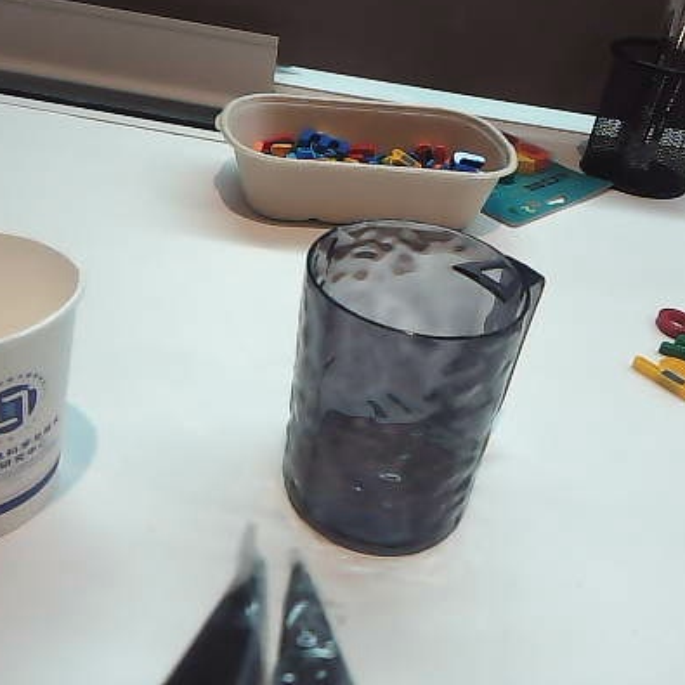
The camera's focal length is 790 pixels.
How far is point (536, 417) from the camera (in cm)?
35.8
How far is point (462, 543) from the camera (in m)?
0.289
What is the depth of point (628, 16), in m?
0.638
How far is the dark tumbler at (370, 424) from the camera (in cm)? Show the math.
Real size ~ 12.0 cm
Edge pixels: (330, 539), (440, 228)
Size in pixels = sqrt((440 - 330)**2 + (539 - 228)**2) = 330 px
Depth = focal length * real size / size in pixels = 790 * 12.0 / 330 = 28.7 cm
